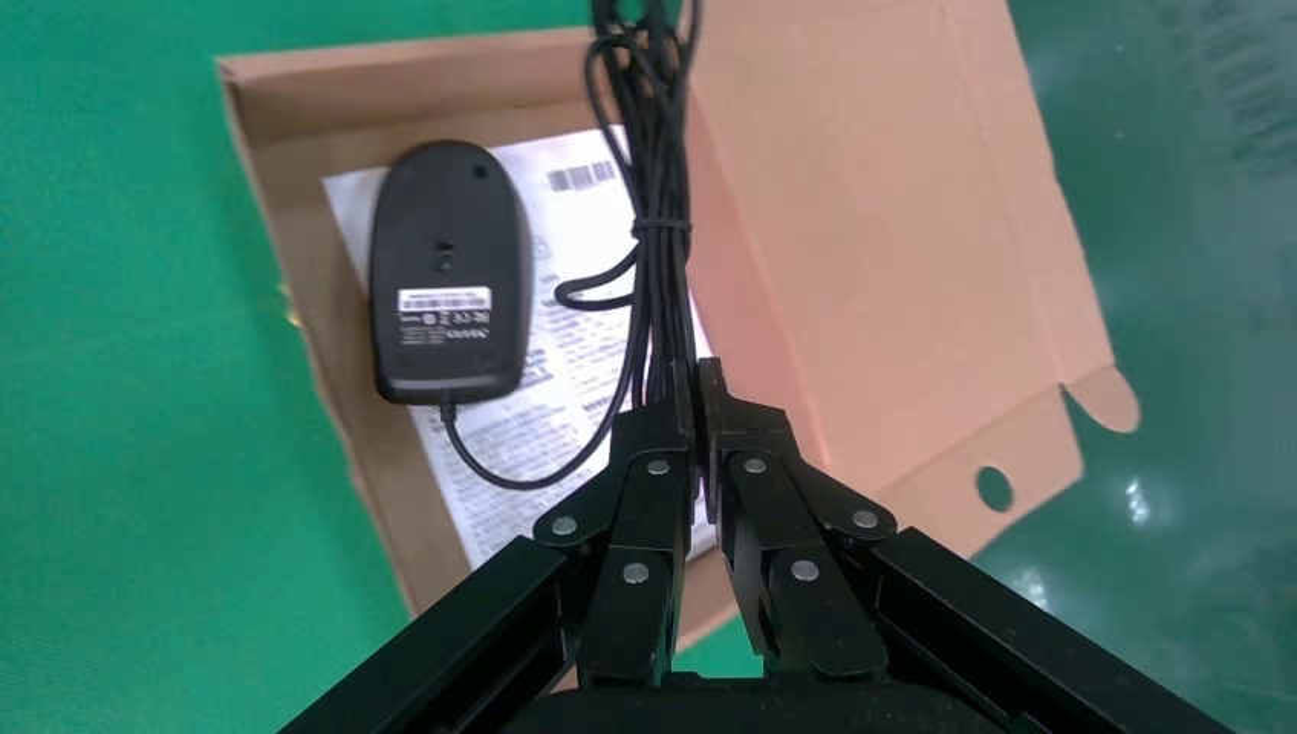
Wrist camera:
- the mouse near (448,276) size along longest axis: 4.2 inches
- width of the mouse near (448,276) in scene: 2.5 inches
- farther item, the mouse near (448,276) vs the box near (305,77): The mouse
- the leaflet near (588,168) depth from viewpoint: 12.8 inches
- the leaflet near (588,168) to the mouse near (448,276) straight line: 4.0 inches
